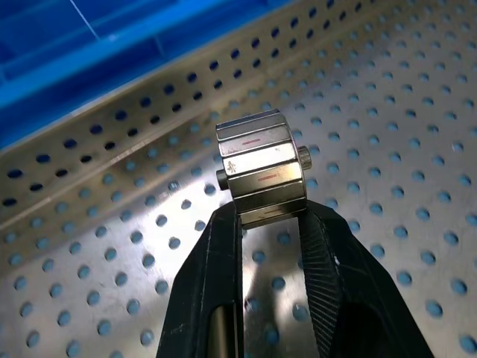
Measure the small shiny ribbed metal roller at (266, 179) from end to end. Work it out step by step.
True size ≈ 3.7 cm
Opposite edges: (249, 115), (278, 220)
Size in the image = √((278 - 249)² + (220 - 115)²) = 109 px
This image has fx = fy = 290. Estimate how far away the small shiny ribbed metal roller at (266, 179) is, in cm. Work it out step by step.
Distance from the camera = focal length × true size / size in the image = 290 × 3.7 / 109 = 9.8 cm
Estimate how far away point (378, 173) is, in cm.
15.2
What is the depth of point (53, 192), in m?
0.17
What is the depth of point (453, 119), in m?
0.16
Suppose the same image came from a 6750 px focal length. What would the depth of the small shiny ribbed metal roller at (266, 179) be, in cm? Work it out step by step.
Distance from the camera = focal length × true size / size in the image = 6750 × 3.7 / 109 = 229.1 cm
